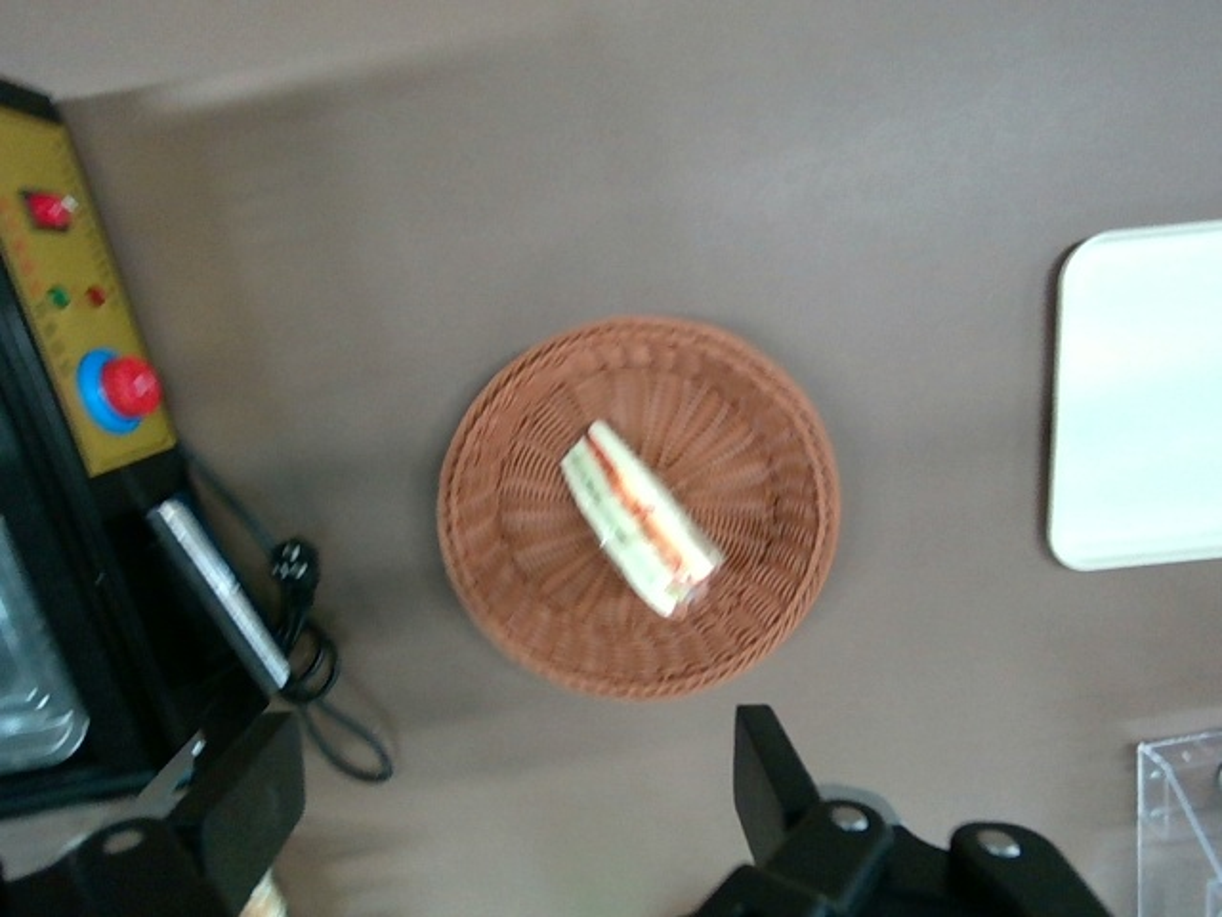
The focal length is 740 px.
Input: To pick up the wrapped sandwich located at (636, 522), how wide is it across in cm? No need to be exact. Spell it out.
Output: Six centimetres.
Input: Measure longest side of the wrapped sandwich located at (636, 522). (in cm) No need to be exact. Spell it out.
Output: Fourteen centimetres.
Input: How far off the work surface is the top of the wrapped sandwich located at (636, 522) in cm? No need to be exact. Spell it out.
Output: Twelve centimetres.
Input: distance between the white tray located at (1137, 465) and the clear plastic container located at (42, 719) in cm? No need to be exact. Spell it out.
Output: Eighty centimetres.
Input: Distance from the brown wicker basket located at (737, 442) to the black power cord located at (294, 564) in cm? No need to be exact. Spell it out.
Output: Thirty-five centimetres.
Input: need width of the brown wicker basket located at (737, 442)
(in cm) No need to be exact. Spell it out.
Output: Twenty-nine centimetres.
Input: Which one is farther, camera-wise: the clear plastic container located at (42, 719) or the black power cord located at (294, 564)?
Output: The black power cord.
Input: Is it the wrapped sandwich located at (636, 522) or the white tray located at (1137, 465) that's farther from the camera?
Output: The white tray.
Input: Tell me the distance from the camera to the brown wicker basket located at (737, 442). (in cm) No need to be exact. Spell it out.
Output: Fifty-seven centimetres.
